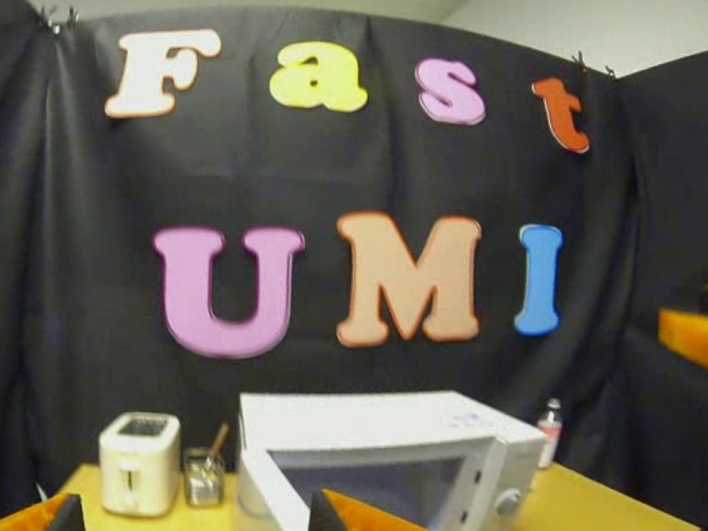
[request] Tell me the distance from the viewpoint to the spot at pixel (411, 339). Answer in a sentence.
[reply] Measured from the camera, the spot at pixel (411, 339) is 93.3cm away.
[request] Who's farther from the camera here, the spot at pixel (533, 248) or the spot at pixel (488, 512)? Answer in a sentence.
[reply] Of the spot at pixel (533, 248) and the spot at pixel (488, 512), the one farther from the camera is the spot at pixel (533, 248).
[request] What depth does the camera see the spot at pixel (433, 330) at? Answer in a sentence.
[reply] Seen from the camera, the spot at pixel (433, 330) lies at a depth of 94.6cm.
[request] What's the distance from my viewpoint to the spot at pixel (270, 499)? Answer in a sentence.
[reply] As far as I can tell, the spot at pixel (270, 499) is 32.3cm from the camera.
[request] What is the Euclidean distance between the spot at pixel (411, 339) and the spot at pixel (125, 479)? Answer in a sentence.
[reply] The spot at pixel (411, 339) and the spot at pixel (125, 479) sit about 64.7cm from each other.
